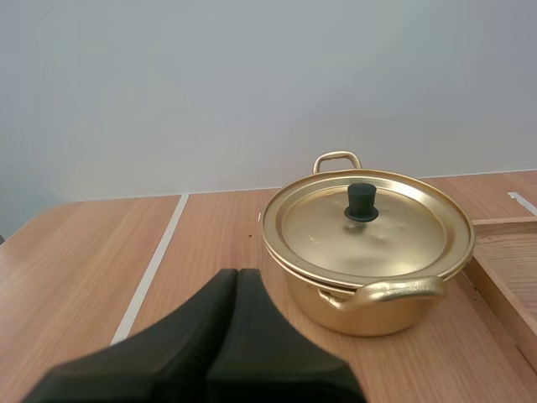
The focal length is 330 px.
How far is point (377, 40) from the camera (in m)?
0.380
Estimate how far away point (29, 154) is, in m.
0.459
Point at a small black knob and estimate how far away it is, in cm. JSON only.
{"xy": [362, 202], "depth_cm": 26.0}
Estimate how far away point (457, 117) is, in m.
0.431
